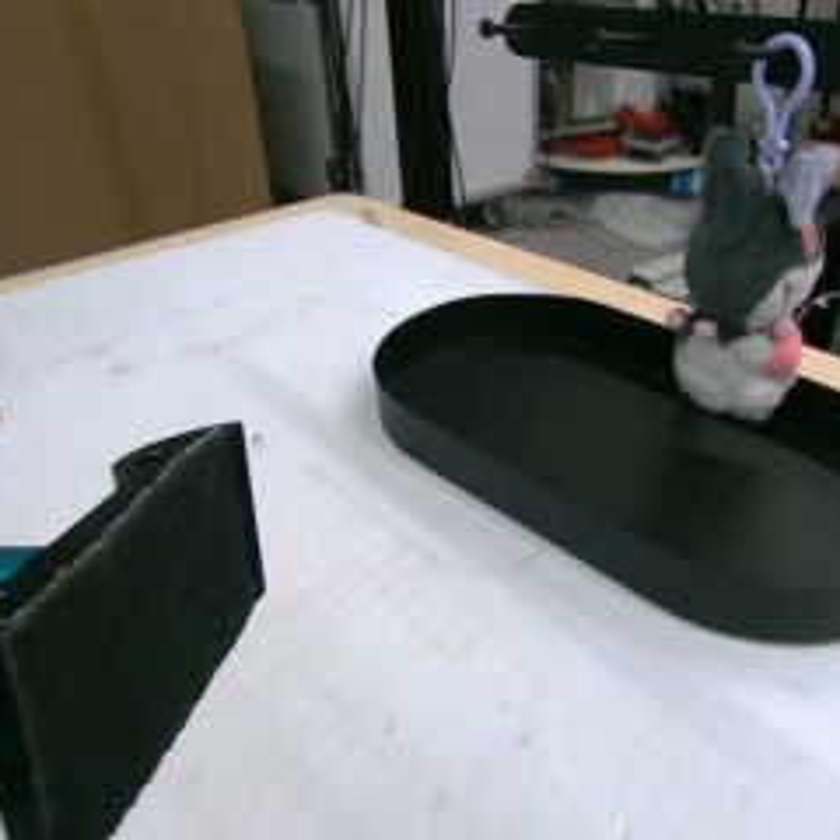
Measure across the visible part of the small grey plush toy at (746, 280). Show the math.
Actual span ~ 11.4 cm
Opposite edges: (717, 412), (770, 176)
Span in the image = sqrt((770 - 717)**2 + (412 - 176)**2) = 242 px
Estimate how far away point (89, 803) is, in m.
0.06
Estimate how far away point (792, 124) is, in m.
0.31
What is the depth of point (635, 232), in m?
2.56
